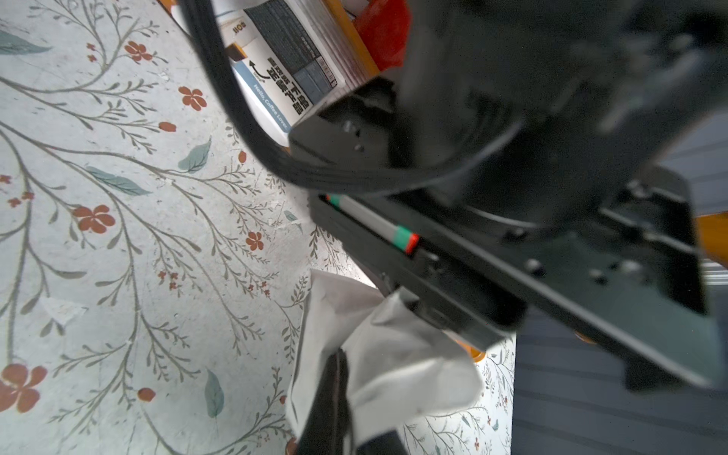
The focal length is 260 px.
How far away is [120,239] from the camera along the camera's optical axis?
141 mm

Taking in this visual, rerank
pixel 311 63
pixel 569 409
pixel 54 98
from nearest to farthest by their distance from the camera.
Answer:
pixel 54 98 → pixel 311 63 → pixel 569 409

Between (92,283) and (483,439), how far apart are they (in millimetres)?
503

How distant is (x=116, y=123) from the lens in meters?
0.149

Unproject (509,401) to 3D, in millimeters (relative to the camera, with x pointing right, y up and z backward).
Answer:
(298, -317, -483)

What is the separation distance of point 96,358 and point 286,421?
0.123 m

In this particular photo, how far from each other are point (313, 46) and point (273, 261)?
0.184 metres

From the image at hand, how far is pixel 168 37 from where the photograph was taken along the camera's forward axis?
17.8 cm

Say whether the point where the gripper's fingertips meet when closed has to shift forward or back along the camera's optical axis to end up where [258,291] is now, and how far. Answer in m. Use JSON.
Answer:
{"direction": "forward", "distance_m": 0.095}

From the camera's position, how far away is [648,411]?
1.479 ft

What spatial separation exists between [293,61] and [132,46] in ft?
0.343

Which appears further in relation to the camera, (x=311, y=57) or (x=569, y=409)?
(x=569, y=409)

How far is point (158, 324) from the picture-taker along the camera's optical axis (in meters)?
0.147

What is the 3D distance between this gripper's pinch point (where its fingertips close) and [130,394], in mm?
128

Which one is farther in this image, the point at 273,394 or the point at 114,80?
the point at 273,394

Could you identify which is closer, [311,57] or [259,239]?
[259,239]

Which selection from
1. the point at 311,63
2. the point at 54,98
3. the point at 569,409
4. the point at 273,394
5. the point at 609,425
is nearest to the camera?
the point at 54,98

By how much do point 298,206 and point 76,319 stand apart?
0.147m

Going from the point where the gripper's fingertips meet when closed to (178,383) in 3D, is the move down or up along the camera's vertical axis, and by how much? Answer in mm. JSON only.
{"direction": "down", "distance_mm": 36}

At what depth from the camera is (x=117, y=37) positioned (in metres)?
0.157

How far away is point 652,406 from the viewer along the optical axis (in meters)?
0.452

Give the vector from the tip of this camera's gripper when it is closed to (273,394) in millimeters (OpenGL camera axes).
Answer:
(-58, -65, -89)

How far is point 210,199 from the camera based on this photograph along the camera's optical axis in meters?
0.178

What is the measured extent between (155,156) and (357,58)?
24.7 centimetres

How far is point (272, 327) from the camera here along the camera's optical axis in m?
0.192

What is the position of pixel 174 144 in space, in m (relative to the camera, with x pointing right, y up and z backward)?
(-0.118, 0.049, -0.168)

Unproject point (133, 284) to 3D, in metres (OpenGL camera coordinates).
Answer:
(-0.122, -0.032, -0.142)
